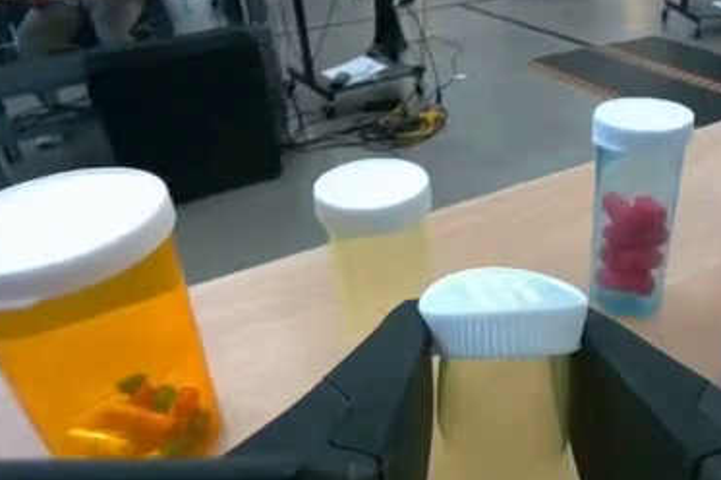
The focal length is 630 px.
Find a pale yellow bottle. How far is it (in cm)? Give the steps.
Pixel: (372, 194)
Endpoints: (333, 257), (425, 235)
Size in pixels = √((425 - 333)² + (257 - 235)²) = 95 px
Real size ≈ 2.2 cm
Distance from the camera = focal length · real size / size in pixels = 630 · 2.2 / 95 = 14.6 cm
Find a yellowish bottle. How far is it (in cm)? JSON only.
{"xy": [51, 256], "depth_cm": 11.5}
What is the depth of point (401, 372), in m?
0.077
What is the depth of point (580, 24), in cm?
426.7
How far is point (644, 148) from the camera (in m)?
0.164
